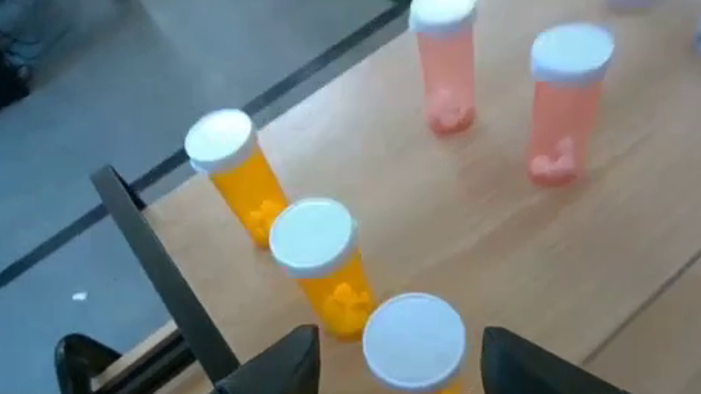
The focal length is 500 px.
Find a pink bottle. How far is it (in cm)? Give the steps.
Pixel: (574, 45)
Opposite edges: (567, 183), (574, 23)
Size in pixels = sqrt((574 - 567)**2 + (183 - 23)**2) = 160 px
Real size ~ 6.2 cm
Depth = focal length * real size / size in pixels = 500 * 6.2 / 160 = 19.4 cm
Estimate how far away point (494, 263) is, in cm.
20.3
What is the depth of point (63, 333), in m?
1.487
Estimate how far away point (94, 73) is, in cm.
219.9
